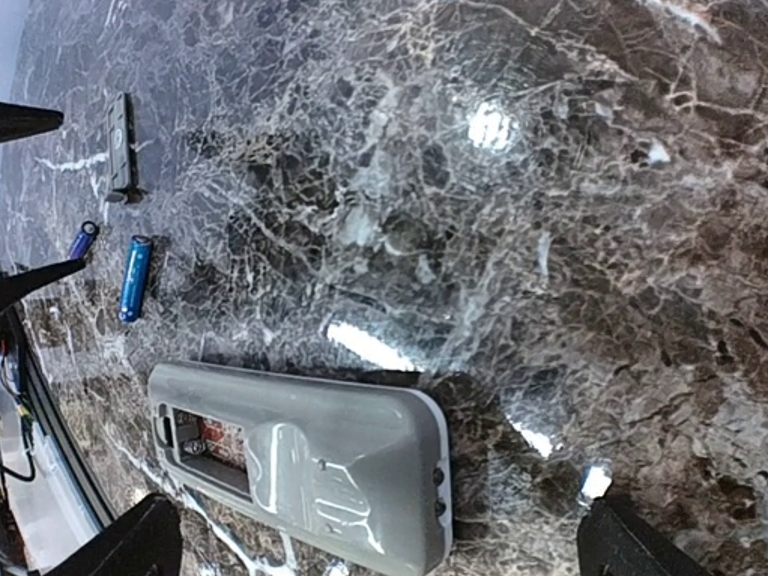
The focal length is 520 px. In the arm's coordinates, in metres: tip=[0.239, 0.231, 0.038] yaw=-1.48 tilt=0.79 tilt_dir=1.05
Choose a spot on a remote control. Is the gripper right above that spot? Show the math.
Remote control: pixel (304, 465)
Where the gripper would land: (428, 501)
Offset right in the image ≈ -0.033 m
Offset up in the image ≈ 0.002 m
Image right, in the arm's axes = (cos(yaw), sin(yaw)) = (cos(-1.48), sin(-1.48)) = (0.091, -0.996)
Image up, in the arm's axes = (-sin(yaw), cos(yaw)) = (0.996, 0.091)
Move = offset right × image right + offset up × image up = -0.033 × (0.091, -0.996) + 0.002 × (0.996, 0.091) = (-0.001, 0.033) m
Goal = tip + move = (0.239, 0.231) + (-0.001, 0.033) = (0.238, 0.264) m
Length of the move = √((-0.001)² + 0.033²) = 0.033 m
Lined up (within 0.02 m)? 0.033 ≥ 0.02, so no
